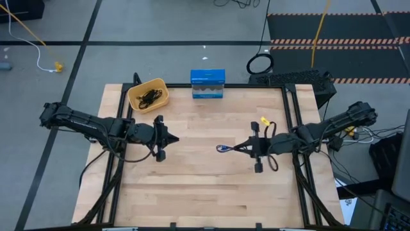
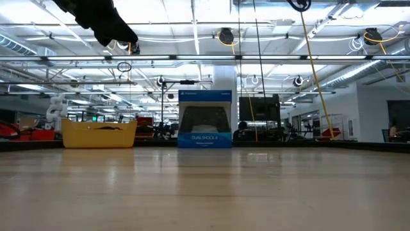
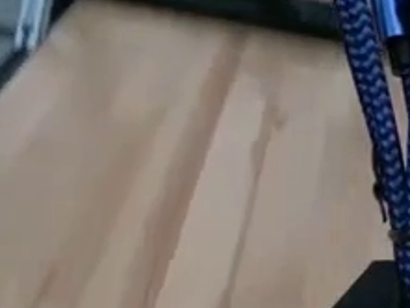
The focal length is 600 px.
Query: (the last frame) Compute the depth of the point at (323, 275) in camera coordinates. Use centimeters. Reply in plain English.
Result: The depth is 40.9 cm.
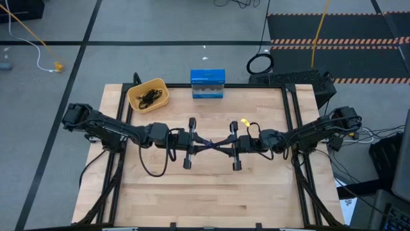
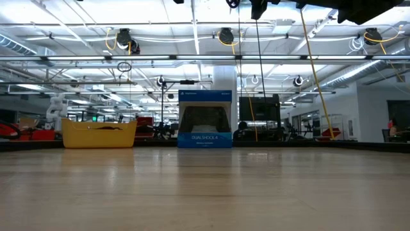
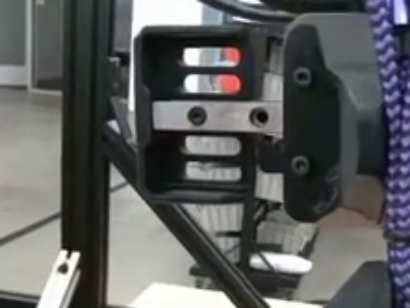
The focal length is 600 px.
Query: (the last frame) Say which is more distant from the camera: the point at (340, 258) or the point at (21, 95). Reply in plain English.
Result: It's the point at (21, 95).
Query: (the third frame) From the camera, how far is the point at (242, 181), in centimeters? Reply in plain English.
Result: The depth is 47.9 cm.
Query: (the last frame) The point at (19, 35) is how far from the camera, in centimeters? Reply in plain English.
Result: 546.1 cm or so.
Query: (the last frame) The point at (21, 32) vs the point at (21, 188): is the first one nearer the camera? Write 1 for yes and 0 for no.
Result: 0
